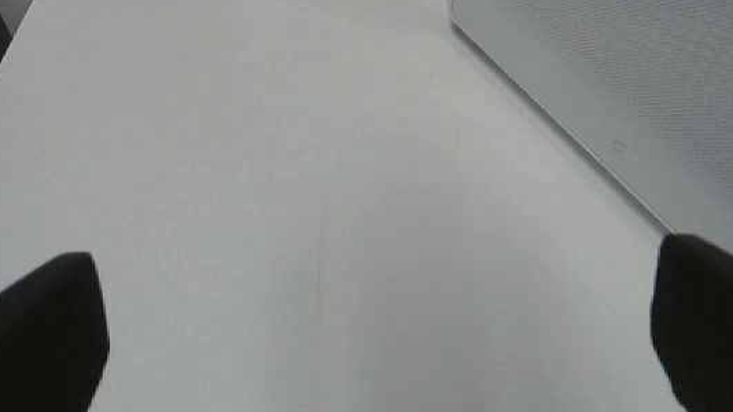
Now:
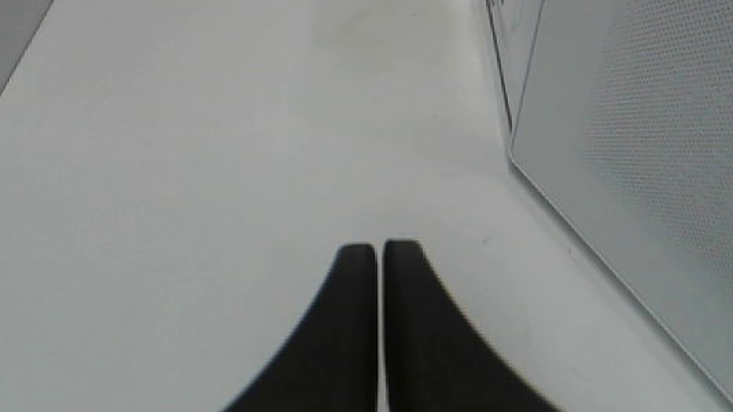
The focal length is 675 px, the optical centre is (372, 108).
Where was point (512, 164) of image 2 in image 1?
[454, 24]
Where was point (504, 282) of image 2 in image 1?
[444, 101]
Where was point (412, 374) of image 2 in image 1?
on the gripper
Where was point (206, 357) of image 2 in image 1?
[222, 149]
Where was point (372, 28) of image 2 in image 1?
out of view
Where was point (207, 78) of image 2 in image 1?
out of view
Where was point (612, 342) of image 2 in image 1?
[521, 136]
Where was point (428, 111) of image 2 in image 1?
out of view
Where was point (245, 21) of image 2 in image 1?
out of view
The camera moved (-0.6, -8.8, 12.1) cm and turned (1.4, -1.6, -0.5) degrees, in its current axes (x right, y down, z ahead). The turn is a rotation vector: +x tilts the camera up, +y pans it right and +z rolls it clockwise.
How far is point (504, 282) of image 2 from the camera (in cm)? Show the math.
Match in image 1: (444, 101)
Lens distortion: small
With the camera's turn undone = (444, 101) rotated by (-1.4, 1.6, 0.5) degrees = (463, 118)
Parallax in y = 118 - 282 = -164 px
Pixels from centre = 118 - 108 = 10 px
Depth = (focal length * move down - pixels from centre * move ahead) / parallax = (675 * (-8.8) - 10 * 12.1) / (-164) = (-5940 - 121) / (-164) = -6061 / (-164) = 37.0 cm
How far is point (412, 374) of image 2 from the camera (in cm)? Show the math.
Match in image 1: it moves with the camera, so can't triangulate
Depth by eye ~ 7.8 cm
